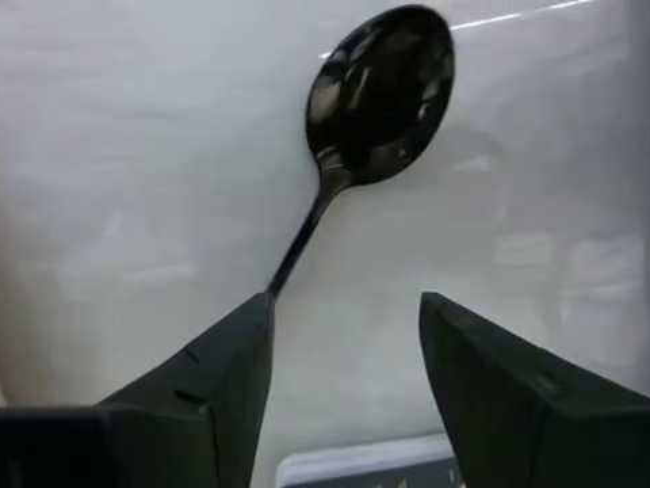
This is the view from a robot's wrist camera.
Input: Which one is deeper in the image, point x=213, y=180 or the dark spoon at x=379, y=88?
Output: point x=213, y=180
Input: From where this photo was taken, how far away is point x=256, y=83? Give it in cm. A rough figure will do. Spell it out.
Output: fourteen centimetres
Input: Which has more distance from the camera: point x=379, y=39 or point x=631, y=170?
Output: point x=631, y=170
